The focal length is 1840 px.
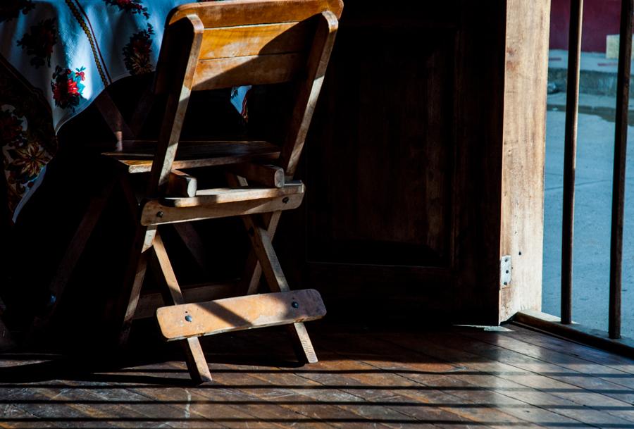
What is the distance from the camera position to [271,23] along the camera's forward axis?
4.80 metres

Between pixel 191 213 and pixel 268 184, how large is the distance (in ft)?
0.76

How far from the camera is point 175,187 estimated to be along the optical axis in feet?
16.3

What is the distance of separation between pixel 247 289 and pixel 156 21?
3.08 feet

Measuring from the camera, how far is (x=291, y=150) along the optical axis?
5224 mm

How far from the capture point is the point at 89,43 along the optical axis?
535 centimetres

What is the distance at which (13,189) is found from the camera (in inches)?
215

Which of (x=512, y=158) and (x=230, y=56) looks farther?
(x=512, y=158)

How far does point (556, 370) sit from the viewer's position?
543 centimetres

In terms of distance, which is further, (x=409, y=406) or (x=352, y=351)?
(x=352, y=351)

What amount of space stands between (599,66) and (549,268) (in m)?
13.4

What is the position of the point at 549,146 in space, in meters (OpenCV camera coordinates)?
(1.69, -0.49, 13.34)

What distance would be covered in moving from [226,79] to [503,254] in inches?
63.0

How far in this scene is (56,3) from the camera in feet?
17.2

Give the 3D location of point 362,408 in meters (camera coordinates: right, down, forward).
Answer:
(0.12, 0.51, 4.88)

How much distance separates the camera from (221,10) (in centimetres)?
459

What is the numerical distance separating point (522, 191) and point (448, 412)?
4.92 ft

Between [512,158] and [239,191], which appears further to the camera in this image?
[512,158]

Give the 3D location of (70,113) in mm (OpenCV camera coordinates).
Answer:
(-711, -293, 5320)

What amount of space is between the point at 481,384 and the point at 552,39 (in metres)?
19.2

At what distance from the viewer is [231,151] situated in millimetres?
5423
